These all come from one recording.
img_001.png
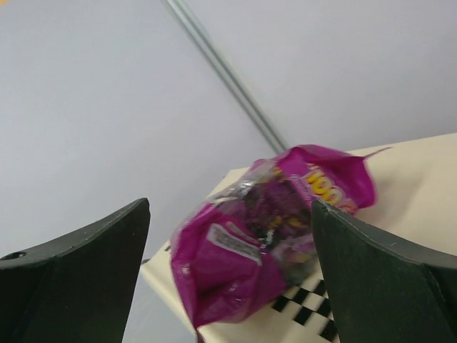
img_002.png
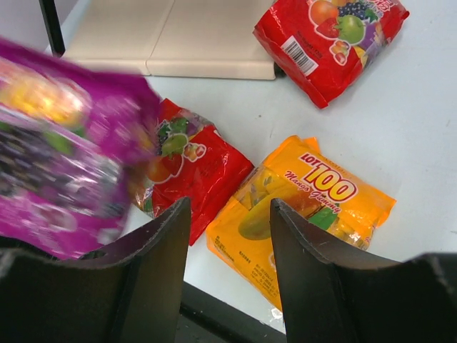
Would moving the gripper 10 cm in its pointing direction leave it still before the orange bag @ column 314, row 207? No
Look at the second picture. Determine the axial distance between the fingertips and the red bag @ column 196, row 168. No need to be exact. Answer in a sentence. Along the gripper's pointing direction, the red bag @ column 196, row 168 lies ahead of the fingertips by 14 cm.
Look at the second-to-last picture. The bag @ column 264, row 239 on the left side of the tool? No
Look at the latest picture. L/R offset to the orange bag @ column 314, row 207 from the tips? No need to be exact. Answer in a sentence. The left/right displacement of the orange bag @ column 314, row 207 relative to the tool tip is 8 cm right.
